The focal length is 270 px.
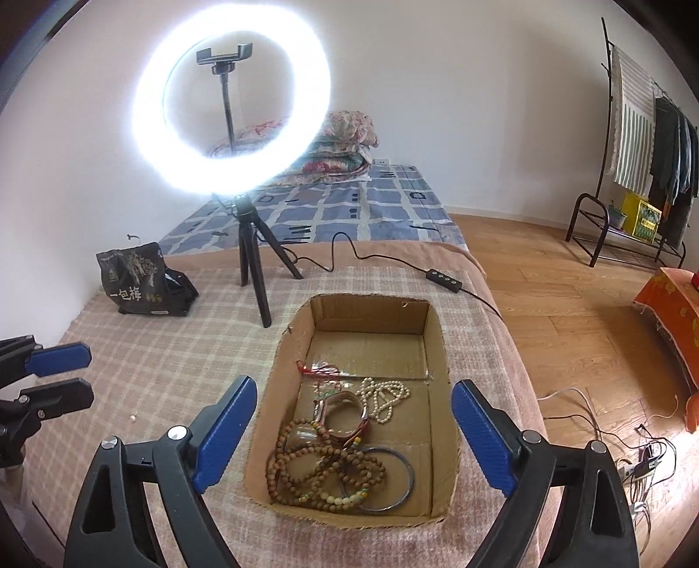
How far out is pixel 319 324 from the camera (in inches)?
14.74

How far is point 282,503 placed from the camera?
0.196m

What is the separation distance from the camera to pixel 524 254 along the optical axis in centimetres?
119.1

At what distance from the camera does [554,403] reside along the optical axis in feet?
1.863

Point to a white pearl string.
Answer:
(387, 396)

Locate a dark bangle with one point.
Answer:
(403, 480)

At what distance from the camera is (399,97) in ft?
3.790

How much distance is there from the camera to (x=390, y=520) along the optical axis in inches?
6.71

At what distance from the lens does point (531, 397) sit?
0.290 metres

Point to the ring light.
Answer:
[232,101]

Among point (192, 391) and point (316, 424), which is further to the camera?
point (192, 391)

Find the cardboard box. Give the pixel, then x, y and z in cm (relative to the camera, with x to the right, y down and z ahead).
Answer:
[438,348], at (9.8, 5.0, 28.8)

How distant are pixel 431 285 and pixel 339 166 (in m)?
0.807

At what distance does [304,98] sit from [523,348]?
0.872 metres

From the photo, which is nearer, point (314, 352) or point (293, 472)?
point (293, 472)

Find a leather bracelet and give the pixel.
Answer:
(342, 403)

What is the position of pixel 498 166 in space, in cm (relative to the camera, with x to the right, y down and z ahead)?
(91.2, -85.7, 133.4)

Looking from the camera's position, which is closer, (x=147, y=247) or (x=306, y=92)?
(x=306, y=92)

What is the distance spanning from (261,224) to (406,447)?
36.0 centimetres

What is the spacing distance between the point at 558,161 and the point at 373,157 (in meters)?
1.269

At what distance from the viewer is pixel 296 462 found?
0.767 feet

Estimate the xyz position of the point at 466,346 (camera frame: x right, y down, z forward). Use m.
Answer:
(0.161, 0.059, 0.349)
